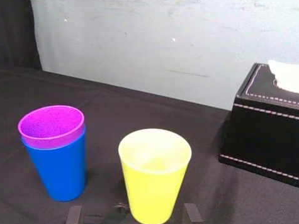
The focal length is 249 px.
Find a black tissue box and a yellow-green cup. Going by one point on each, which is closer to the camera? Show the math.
Black tissue box: at (278, 129), depth: about 26.3 cm
Yellow-green cup: at (154, 175), depth: about 19.6 cm
Depths: 19.6 < 26.3
Closer to the camera: yellow-green cup
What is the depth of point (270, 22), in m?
0.543
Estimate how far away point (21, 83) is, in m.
0.576
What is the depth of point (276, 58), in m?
0.570
